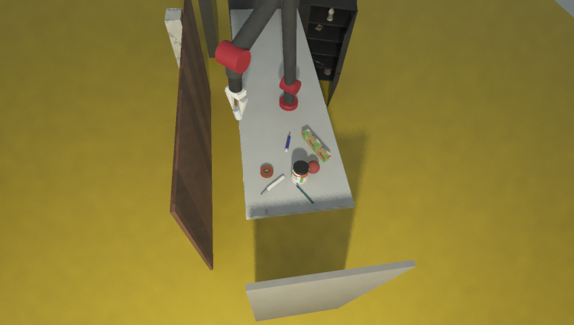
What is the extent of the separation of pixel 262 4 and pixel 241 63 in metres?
0.218

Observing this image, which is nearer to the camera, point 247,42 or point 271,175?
point 247,42

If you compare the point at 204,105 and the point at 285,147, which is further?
the point at 204,105

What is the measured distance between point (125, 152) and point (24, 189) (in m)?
0.741

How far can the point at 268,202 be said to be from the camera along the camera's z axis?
1380 millimetres

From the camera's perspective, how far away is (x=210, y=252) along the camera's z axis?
76.17 inches

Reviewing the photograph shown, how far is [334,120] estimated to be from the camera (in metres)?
2.796

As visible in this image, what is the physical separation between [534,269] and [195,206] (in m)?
2.445

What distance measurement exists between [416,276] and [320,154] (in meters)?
1.262

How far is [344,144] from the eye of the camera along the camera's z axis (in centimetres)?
265.2

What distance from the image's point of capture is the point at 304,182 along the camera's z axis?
143.0cm

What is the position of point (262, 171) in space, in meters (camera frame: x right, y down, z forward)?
(-0.119, 0.045, 1.445)

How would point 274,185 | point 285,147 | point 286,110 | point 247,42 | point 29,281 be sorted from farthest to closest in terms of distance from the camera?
1. point 29,281
2. point 286,110
3. point 285,147
4. point 274,185
5. point 247,42

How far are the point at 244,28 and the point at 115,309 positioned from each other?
73.68 inches

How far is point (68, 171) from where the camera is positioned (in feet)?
7.645

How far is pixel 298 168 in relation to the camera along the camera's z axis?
4.482 feet

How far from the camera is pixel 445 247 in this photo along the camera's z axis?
2.194 meters

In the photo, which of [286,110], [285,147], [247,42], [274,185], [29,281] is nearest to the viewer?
[247,42]

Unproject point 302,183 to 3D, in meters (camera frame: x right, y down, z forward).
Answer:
(0.075, 0.104, 1.431)

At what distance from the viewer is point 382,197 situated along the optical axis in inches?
93.98

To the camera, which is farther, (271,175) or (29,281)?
(29,281)

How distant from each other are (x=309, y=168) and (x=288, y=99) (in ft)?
1.473

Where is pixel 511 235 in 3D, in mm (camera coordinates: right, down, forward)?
(1749, 573, 2278)
